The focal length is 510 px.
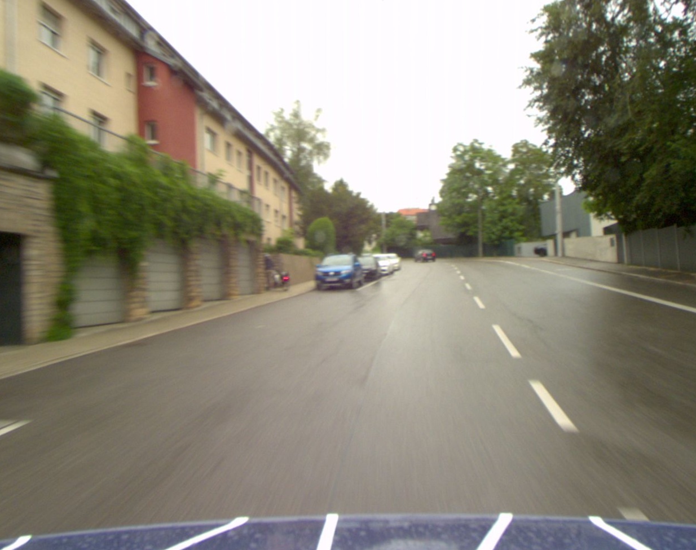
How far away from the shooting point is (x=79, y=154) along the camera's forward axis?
1014cm

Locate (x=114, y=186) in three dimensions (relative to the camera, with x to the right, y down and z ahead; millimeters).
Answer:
(-5144, -1938, 11006)

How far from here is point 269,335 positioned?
10.7m

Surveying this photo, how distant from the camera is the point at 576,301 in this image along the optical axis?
1429 centimetres

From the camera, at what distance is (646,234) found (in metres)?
23.2

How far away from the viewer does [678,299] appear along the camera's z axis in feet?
44.8

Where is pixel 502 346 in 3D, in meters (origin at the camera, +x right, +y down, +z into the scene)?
(2.54, 1.18, 8.65)

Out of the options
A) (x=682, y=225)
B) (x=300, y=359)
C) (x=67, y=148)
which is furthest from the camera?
(x=682, y=225)

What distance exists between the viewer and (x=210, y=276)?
1703 cm

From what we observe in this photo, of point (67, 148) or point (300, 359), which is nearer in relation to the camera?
point (300, 359)

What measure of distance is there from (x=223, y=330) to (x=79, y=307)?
310cm

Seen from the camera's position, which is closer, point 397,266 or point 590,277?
point 590,277

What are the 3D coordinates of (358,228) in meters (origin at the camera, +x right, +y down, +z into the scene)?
(0.76, -3.86, 42.21)

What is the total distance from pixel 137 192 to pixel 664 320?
465 inches

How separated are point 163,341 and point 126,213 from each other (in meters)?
3.28

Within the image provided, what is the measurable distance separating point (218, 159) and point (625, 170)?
2219 centimetres

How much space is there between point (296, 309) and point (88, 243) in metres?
6.55

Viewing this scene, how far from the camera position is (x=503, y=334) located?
9.90m

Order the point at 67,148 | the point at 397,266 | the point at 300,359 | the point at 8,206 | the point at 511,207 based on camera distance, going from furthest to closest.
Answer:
the point at 511,207
the point at 397,266
the point at 67,148
the point at 8,206
the point at 300,359

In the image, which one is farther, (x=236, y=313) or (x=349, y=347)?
(x=236, y=313)

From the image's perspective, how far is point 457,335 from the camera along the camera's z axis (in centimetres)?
988

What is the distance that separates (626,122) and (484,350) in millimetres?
11836

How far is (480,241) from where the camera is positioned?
6277 centimetres
